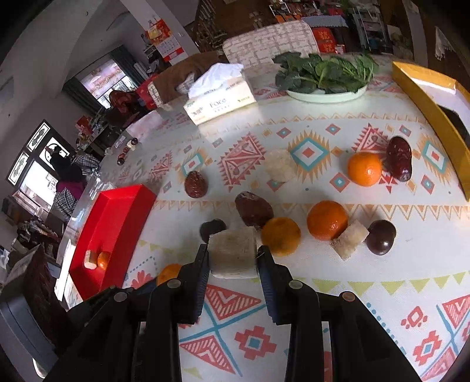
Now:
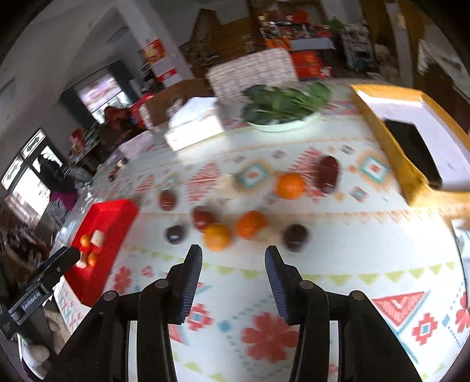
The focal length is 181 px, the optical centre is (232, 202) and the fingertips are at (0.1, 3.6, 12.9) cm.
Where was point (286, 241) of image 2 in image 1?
[375, 241]
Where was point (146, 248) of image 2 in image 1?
[171, 247]
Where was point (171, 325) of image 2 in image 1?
[220, 353]
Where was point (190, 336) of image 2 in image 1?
[244, 365]
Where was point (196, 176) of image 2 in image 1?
[230, 152]
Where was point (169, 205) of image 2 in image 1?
[198, 191]
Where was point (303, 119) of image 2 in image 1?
[355, 91]
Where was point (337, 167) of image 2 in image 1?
[410, 149]
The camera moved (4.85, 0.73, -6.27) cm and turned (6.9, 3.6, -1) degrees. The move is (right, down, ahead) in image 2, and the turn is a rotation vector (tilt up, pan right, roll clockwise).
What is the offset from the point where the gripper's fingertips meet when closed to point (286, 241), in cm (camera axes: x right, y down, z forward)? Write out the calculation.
Same point in image 1: (375, 241)
Lens distortion: too large to triangulate
Depth ≈ 16.8 cm
Right of the camera ≈ 5.3 cm
Down from the camera ≈ 3.8 cm
Offset = (right, down, depth) - fingertips = (5.3, 3.8, 16.8) - (0.1, 3.6, 12.9) = (5.2, 0.2, 3.9) cm
Between the fingers? no
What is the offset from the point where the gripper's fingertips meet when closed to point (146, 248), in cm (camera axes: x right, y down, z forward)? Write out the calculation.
Same point in image 1: (171, 247)
Lens distortion: too large to triangulate
Depth ≈ 26.9 cm
Right of the camera ≈ -14.2 cm
Down from the camera ≈ 7.5 cm
Offset = (right, down, depth) - fingertips = (-14.2, 7.5, 26.9) - (0.1, 3.6, 12.9) = (-14.3, 3.9, 14.0) cm
Between the fingers? no
